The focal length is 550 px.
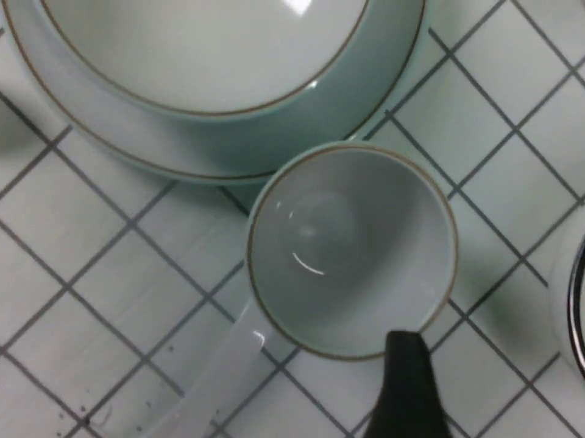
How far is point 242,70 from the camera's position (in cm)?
22.4

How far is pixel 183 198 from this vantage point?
25.8 cm

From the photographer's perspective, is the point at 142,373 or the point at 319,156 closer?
the point at 319,156

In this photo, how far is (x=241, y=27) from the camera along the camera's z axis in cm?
23.4

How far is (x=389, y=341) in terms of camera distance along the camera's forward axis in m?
0.103

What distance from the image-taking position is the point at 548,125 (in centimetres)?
26.7

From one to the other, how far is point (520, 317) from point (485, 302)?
2.1cm

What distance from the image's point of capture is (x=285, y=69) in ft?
0.710

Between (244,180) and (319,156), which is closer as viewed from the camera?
(319,156)

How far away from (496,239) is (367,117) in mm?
91

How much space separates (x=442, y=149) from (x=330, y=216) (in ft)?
0.209

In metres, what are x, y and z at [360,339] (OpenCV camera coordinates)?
(0.026, 0.046, 0.208)

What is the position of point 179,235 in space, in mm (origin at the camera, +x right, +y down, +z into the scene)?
(-52, 7, 258)

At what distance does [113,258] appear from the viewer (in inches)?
10.11

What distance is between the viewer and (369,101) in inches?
9.53

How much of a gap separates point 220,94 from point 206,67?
0.018m

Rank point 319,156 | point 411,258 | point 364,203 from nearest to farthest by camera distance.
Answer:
point 319,156
point 411,258
point 364,203

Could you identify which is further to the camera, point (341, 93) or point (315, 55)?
point (341, 93)

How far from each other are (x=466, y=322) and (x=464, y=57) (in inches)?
5.11

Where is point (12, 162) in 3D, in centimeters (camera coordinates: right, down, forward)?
(-12.2, -2.5, 25.2)

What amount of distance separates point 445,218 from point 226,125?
0.101m

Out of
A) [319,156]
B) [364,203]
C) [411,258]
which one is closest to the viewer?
[319,156]

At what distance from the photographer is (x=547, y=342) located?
0.273m
